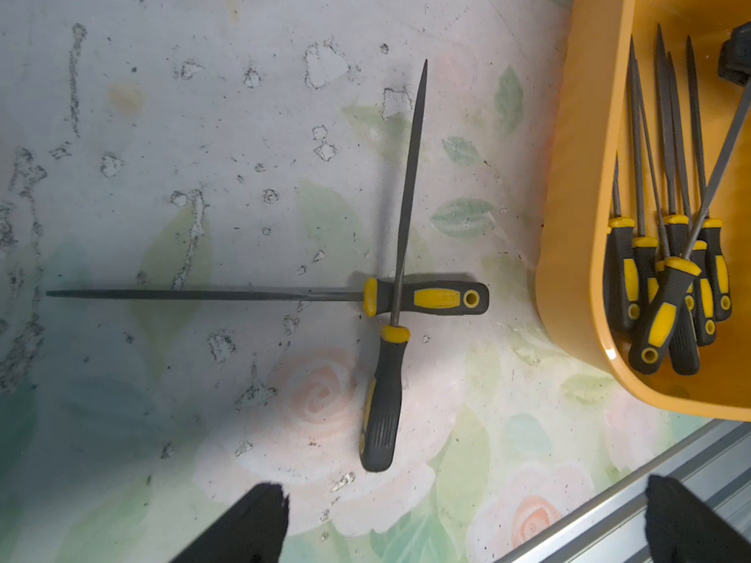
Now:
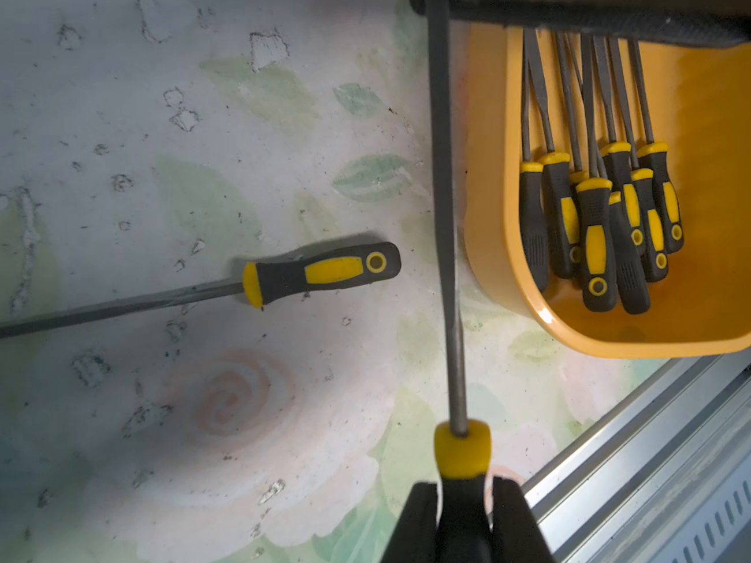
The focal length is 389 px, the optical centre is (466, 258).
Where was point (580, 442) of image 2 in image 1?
[615, 488]
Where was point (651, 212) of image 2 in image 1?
[703, 281]
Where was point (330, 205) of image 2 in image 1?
[426, 236]
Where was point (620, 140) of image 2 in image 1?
[679, 212]
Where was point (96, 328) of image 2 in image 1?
[231, 312]
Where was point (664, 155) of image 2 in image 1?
[718, 230]
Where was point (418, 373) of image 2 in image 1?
[480, 396]
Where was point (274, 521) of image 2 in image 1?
[341, 509]
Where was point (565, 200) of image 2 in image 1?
[627, 261]
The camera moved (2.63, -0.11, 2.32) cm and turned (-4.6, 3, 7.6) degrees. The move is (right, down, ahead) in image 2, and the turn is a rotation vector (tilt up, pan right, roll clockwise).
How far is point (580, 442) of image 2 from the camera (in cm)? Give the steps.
Match in image 1: (615, 488)
Lens distortion: small, but non-square pixels can throw off triangulation
Depth ≈ 22.0 cm
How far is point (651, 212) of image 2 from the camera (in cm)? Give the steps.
Match in image 1: (703, 281)
Lens distortion: small
With the camera's turn undone = (703, 281) rotated by (4.6, -3, -7.6) degrees = (675, 220)
Parallax in x = 675 − 651 = 24 px
Pixels from centre = 675 − 466 = 209 px
Depth = (focal length × move right − pixels from centre × move ahead) ÷ parallax = (389 × 2.63 − 209 × 2.32) ÷ 24 = (1023.07 − 484.88) ÷ 24 = 538.19 ÷ 24 = 22.4 cm
